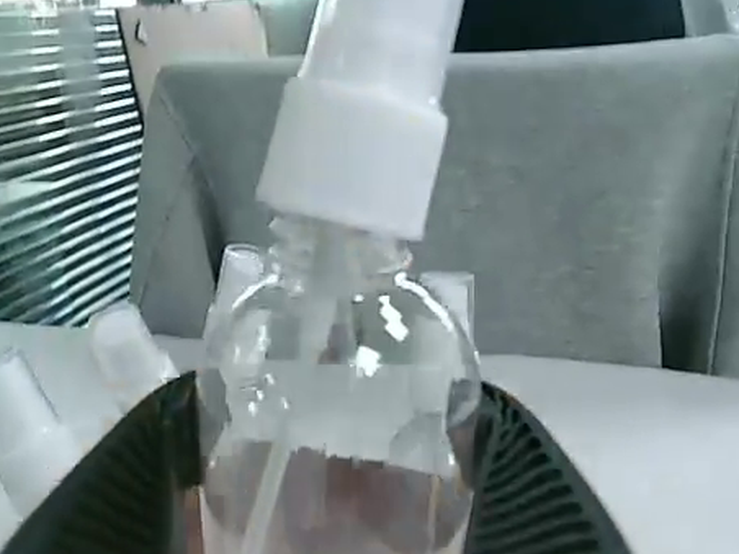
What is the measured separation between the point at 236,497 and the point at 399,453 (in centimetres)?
2.6

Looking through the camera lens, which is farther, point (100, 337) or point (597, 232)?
point (597, 232)

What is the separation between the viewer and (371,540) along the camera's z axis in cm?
11.4

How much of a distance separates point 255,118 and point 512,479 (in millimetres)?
428

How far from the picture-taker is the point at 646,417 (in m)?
0.446

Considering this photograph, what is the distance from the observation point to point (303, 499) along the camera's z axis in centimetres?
11.1

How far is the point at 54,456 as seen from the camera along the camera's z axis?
0.208 meters

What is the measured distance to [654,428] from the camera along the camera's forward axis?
1.425 ft

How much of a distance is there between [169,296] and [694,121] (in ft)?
1.237

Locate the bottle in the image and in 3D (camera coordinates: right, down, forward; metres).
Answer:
[345,451], at (-0.004, 0.026, 0.109)

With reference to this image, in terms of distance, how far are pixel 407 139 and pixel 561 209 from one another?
1.191ft

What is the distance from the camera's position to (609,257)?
1.459 ft

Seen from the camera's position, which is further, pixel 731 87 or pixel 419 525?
pixel 731 87

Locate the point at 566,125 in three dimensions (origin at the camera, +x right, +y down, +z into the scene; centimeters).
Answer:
(11.1, -8.6, 42.7)

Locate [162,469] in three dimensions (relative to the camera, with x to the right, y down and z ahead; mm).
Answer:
(-29, 27, 102)

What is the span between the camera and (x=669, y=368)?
1.603 feet

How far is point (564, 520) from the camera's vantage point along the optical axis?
9.1cm

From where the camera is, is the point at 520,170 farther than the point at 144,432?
Yes
